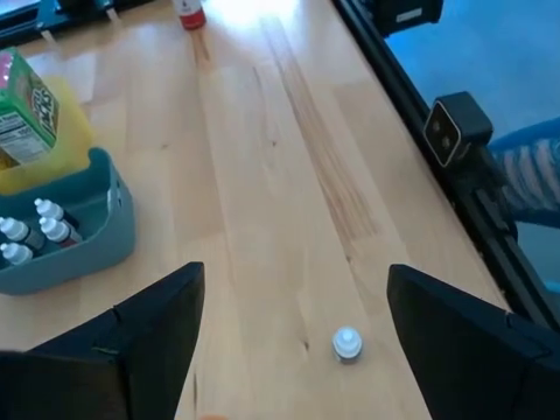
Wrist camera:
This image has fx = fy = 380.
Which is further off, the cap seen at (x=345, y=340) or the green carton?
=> The green carton
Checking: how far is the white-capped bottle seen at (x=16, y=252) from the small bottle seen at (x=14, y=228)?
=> 3.0 centimetres
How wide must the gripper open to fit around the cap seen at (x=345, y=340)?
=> 1.8 centimetres
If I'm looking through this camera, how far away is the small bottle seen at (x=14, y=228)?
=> 34.2 centimetres
